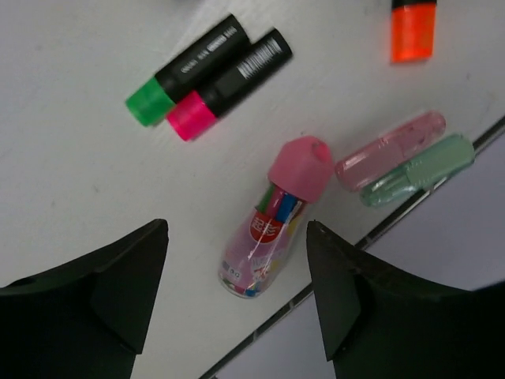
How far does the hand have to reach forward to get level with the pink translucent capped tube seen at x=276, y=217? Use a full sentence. The pink translucent capped tube seen at x=276, y=217 lies ahead of the gripper tips, along the gripper axis, by 4.8 cm.
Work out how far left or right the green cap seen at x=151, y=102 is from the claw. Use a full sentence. The off-center distance of the green cap seen at x=151, y=102 from the gripper centerline is 6.8 cm left.
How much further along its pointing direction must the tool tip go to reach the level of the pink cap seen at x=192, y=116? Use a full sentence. Along the gripper's pointing direction, the pink cap seen at x=192, y=116 lies ahead of the fingertips by 11.2 cm.
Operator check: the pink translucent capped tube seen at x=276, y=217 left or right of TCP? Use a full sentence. Aligning the TCP with the pink translucent capped tube seen at x=276, y=217 requires a shift to the right.
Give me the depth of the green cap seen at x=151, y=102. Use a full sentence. Along the camera's viewing axis, the green cap seen at x=151, y=102 is 23.5 cm out.
